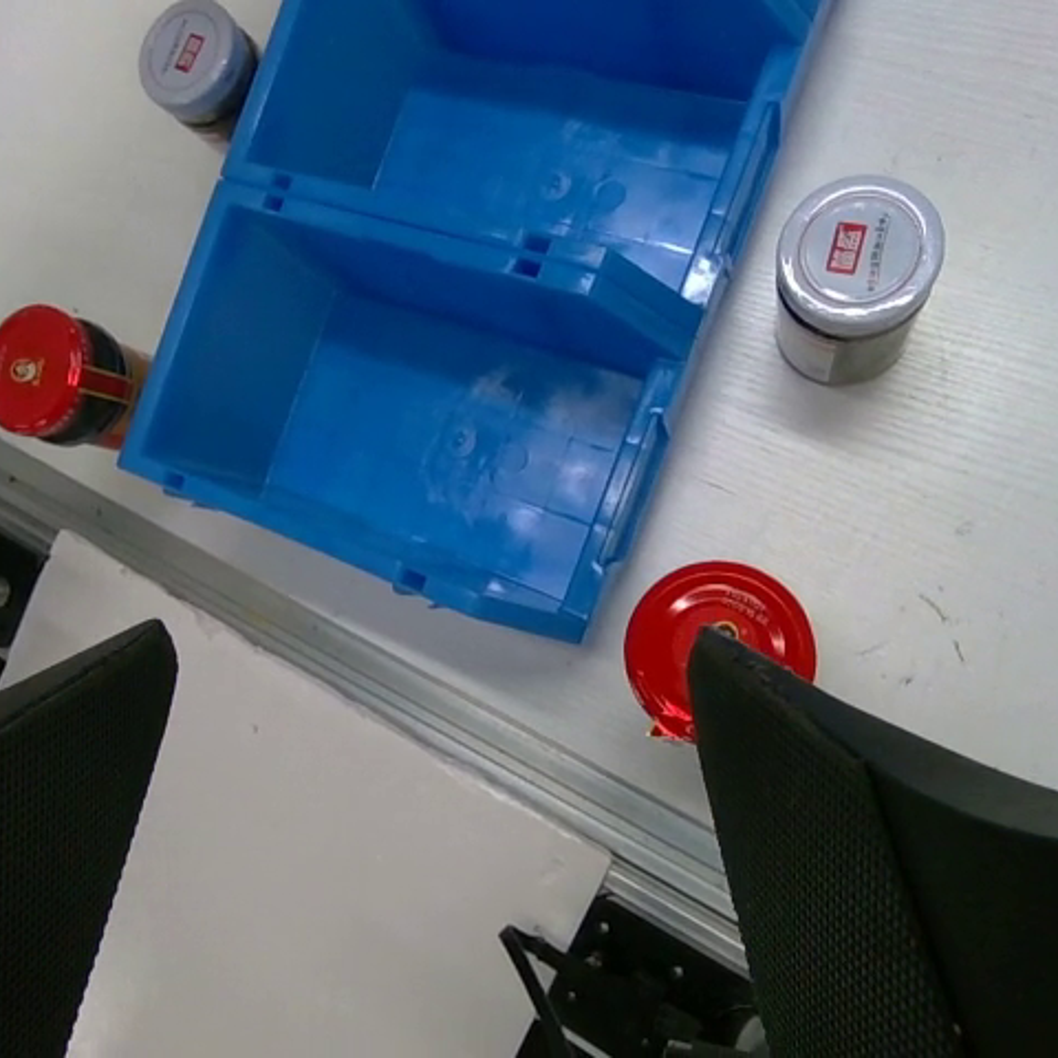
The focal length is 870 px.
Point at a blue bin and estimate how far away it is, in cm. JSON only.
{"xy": [505, 397], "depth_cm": 47.8}
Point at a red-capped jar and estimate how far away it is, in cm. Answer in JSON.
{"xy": [60, 384], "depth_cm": 41.4}
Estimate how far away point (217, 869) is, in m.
0.52
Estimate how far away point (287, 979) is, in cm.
49.3
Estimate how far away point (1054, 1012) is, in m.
0.06
